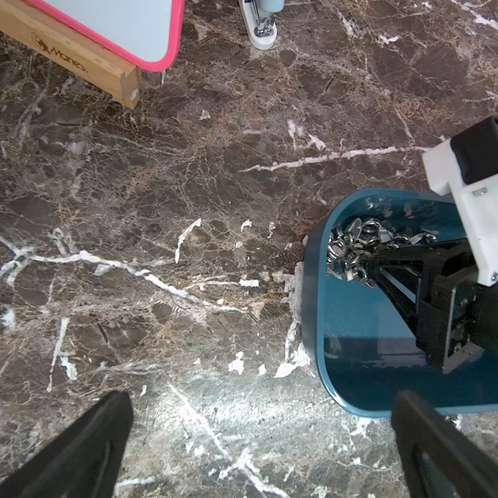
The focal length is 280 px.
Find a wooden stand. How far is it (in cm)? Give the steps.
Position in the image: (11, 16)
Endpoints: (41, 54), (60, 23)
Apparent span = sqrt((60 - 41)^2 + (54 - 23)^2) = 36 px
Real span: about 2.4 cm
Distance from the camera = focal length * real span / apparent span = 280 * 2.4 / 36 = 18.7 cm
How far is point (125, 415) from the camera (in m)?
0.091
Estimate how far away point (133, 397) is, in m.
0.233
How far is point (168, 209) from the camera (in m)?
0.246
